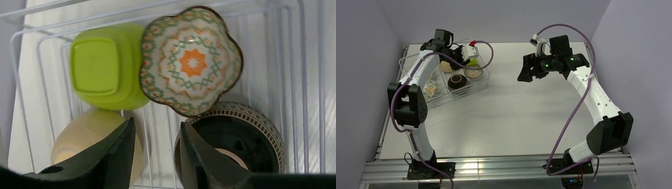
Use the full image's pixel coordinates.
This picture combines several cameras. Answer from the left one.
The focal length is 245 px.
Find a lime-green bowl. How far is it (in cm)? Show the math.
Pixel: (104, 65)
Edge pixels: (105, 27), (111, 109)
Size in the image = sqrt((111 - 105)**2 + (109 - 27)**2) = 82 px
True size ~ 9.0 cm
Distance = focal length * true size / size in the image = 245 * 9.0 / 82 = 26.9 cm
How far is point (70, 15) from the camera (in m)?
0.33
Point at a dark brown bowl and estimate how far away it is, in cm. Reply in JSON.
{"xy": [236, 140], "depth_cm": 20.7}
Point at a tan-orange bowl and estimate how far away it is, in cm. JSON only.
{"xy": [87, 137], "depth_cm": 26.1}
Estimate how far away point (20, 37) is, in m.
0.36
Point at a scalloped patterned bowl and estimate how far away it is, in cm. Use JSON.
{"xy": [190, 61], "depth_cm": 22.3}
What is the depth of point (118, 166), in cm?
10.2
